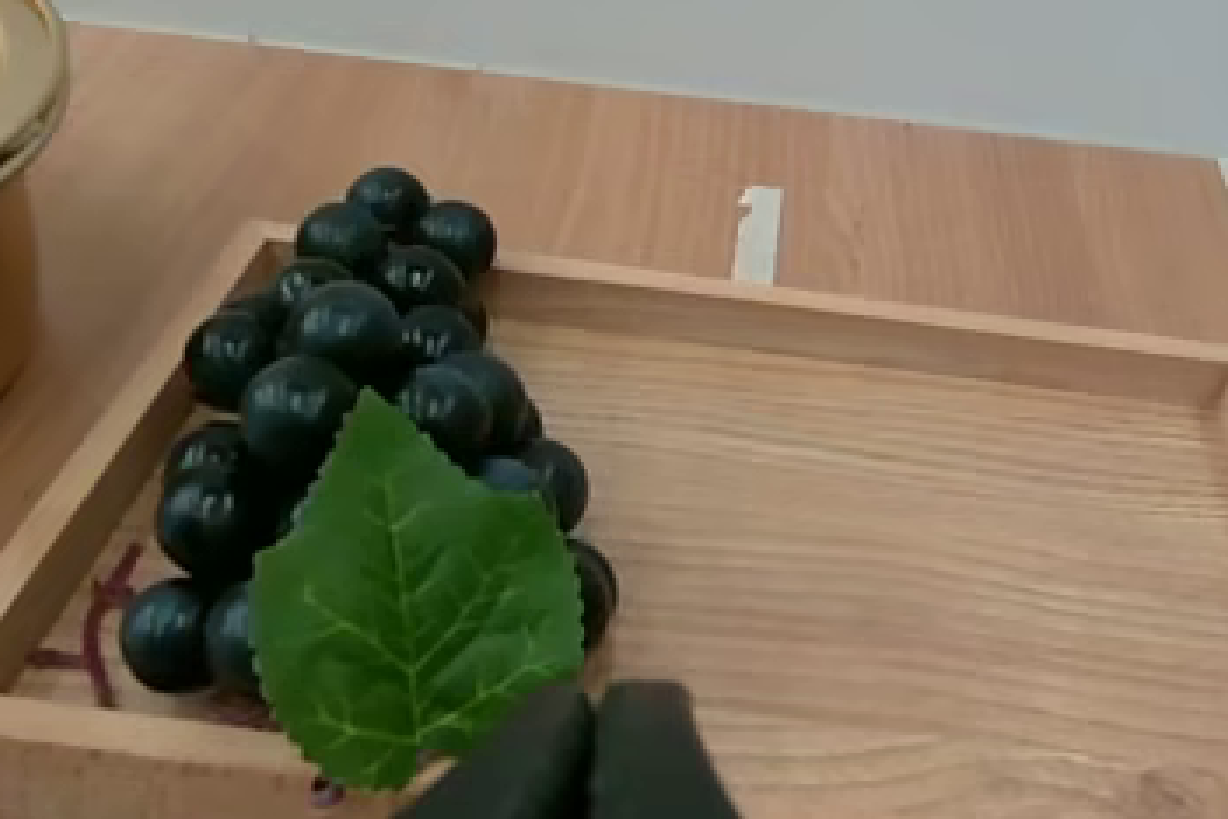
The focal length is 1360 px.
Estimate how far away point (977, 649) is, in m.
0.275
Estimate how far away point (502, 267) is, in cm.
33.9
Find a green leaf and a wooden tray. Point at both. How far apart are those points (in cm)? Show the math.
Green leaf: pixel (421, 600), depth ≈ 21.8 cm
Wooden tray: pixel (988, 586), depth ≈ 28.9 cm
Offset in the image plane ≈ 10.3 cm
Depth offset = 28.9 - 21.8 = 7.1 cm
Total distance = √(offset in the image plane² + depth offset²) = √(10.3² + 7.1²) = 12.5 cm
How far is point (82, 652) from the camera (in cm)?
25.1
